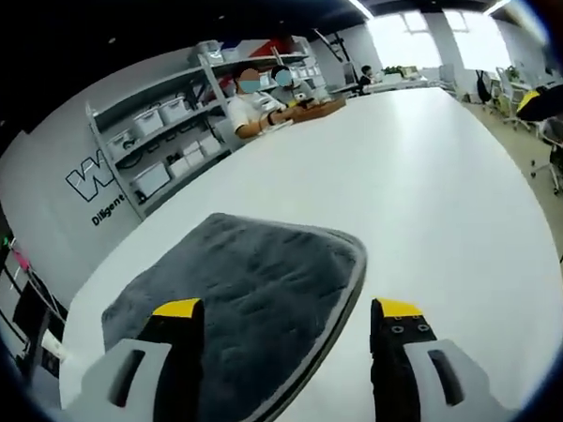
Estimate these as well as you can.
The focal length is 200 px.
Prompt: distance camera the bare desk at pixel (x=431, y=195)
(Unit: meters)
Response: about 0.205 m

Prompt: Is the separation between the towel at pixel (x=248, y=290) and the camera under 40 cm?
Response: yes

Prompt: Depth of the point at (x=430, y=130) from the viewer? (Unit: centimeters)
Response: about 36.3 cm

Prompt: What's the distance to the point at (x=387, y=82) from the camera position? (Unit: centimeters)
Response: about 238.1 cm

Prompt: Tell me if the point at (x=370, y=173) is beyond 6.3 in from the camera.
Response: yes

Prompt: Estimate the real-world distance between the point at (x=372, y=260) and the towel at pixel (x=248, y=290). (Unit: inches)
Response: about 5.1 in

